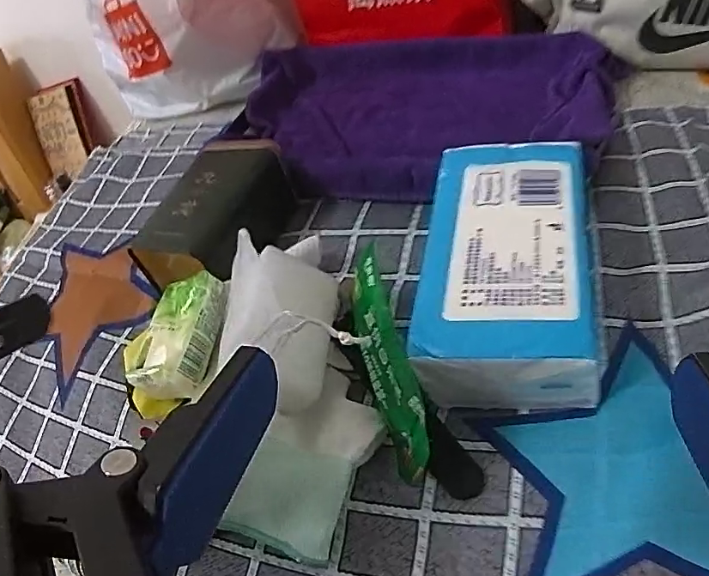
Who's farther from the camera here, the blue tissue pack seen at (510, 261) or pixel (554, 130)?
Pixel (554, 130).

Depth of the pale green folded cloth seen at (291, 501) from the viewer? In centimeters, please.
About 25 cm.

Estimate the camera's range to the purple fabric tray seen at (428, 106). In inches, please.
About 18 in.

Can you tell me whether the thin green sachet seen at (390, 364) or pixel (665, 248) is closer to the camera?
The thin green sachet seen at (390, 364).

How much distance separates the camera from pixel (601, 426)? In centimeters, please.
About 24 cm.

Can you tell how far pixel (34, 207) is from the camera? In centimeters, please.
About 99 cm.

